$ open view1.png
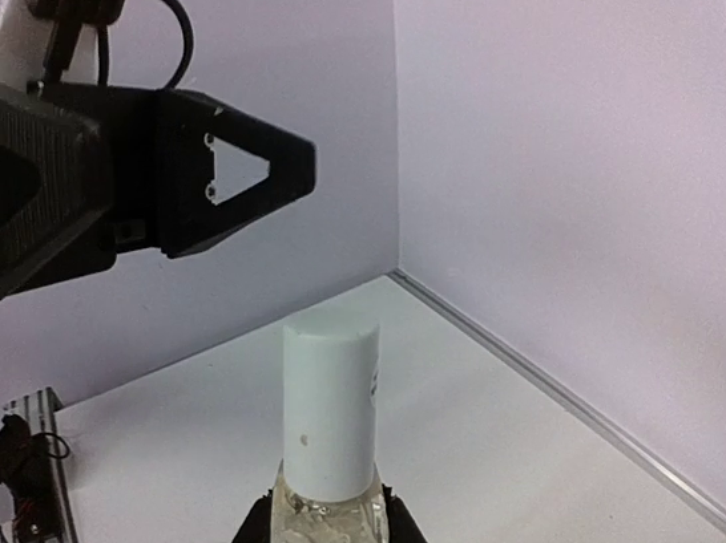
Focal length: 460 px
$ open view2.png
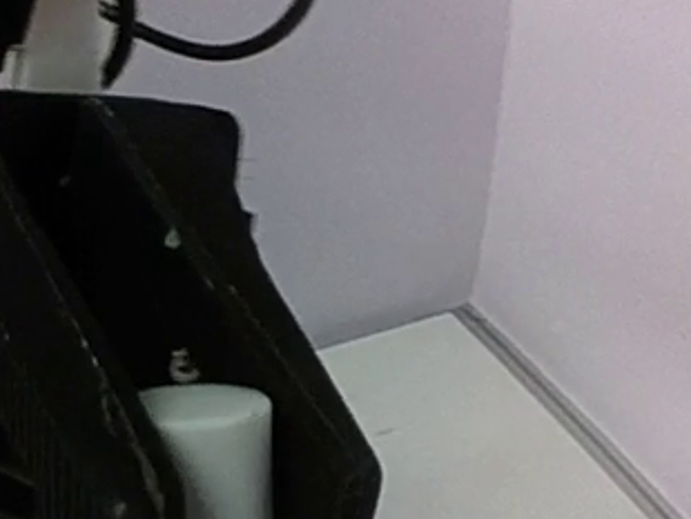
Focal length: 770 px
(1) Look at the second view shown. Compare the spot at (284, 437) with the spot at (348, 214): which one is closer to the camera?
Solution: the spot at (284, 437)
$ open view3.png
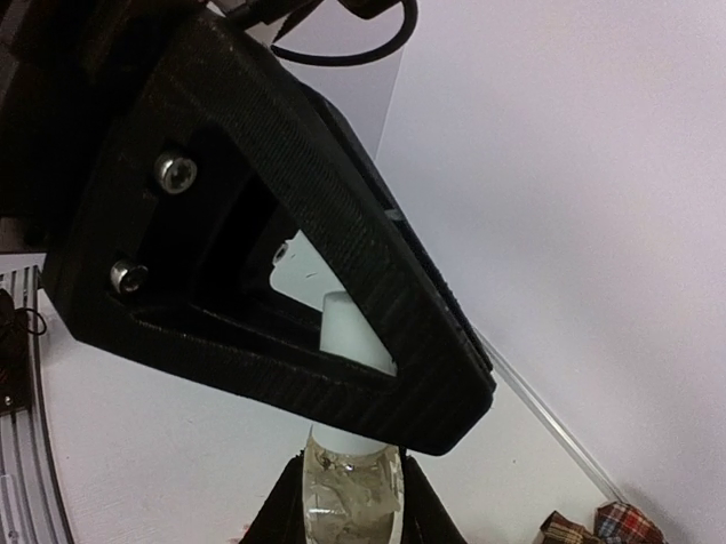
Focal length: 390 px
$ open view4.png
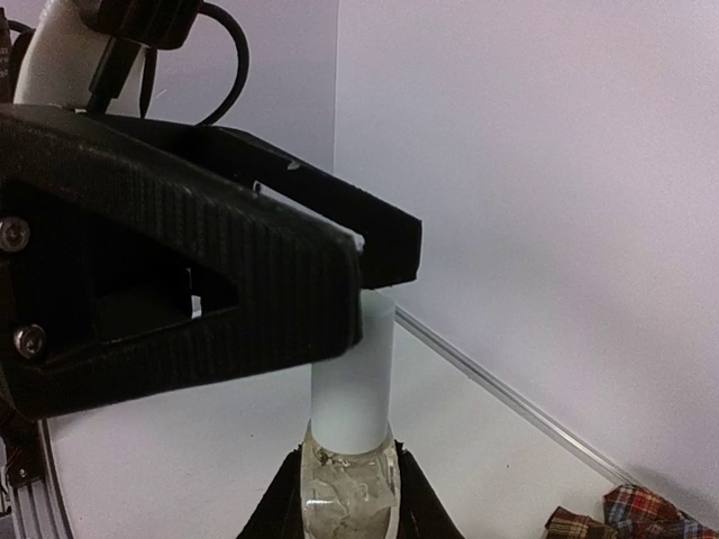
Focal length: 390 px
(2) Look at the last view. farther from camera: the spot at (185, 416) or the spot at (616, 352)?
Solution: the spot at (185, 416)
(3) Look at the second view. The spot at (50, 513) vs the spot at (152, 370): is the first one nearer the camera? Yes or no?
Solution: yes
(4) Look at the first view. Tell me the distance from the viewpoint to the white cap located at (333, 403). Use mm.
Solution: 69 mm
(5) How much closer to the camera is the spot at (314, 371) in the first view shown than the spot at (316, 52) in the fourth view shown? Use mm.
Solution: 649 mm
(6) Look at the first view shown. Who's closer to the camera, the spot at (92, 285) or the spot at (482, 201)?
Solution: the spot at (92, 285)
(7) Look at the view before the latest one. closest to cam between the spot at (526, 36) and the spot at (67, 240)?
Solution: the spot at (67, 240)
